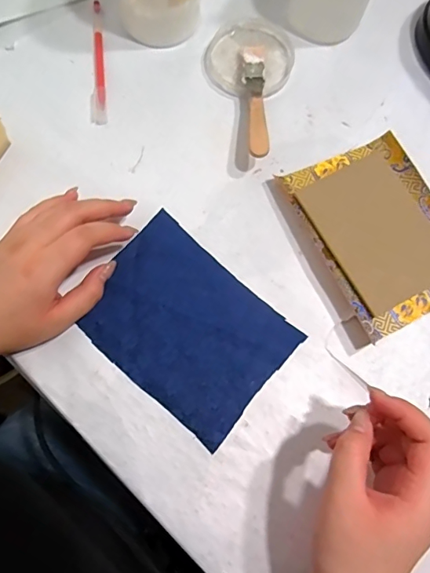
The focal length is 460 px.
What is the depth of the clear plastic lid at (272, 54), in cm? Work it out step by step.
Opposite edges: (203, 58), (294, 58)
Physical span ≈ 9.2 cm
Apparent span = 294 − 203 = 91 px
Depth = focal length × physical span / apparent span = 460 × 9.2 / 91 = 46.5 cm
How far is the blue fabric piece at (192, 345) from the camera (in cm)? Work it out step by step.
Opposite edges: (114, 257), (262, 387)
Physical span ≈ 17.1 cm
Apparent span = √((262 − 114)² + (387 − 257)²) = 197 px
Depth = focal length × physical span / apparent span = 460 × 17.1 / 197 = 39.9 cm
